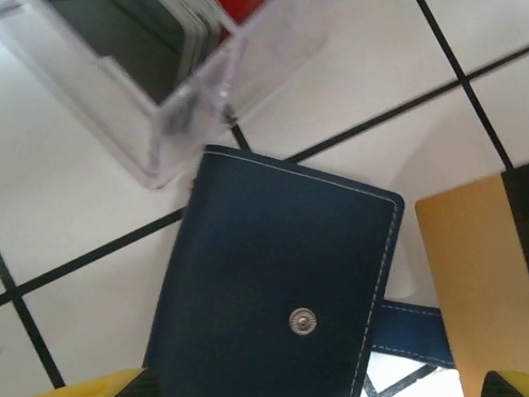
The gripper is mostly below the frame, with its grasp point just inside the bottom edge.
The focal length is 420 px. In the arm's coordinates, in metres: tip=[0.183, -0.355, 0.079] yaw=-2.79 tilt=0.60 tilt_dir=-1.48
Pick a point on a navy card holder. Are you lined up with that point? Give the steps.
Navy card holder: at (274, 319)
Spot straight below the gripper: (292, 352)
Error right in the image: about -0.006 m
Error up in the image: about 0.011 m
Image right, in the arm's axes = (cos(yaw), sin(yaw)) = (cos(-2.79), sin(-2.79)) = (-0.939, -0.344)
Image up, in the arm's axes = (-sin(yaw), cos(yaw)) = (0.344, -0.939)
Move = error right * image right + error up * image up = -0.006 * (-0.939, -0.344) + 0.011 * (0.344, -0.939) = (0.009, -0.008) m
New position = tip + move = (0.183, -0.355) + (0.009, -0.008) = (0.192, -0.363) m
Distance to move = sqrt(0.009^2 + (-0.008)^2) = 0.012 m
Lined up (within 0.02 m)? 0.012 < 0.02, so yes
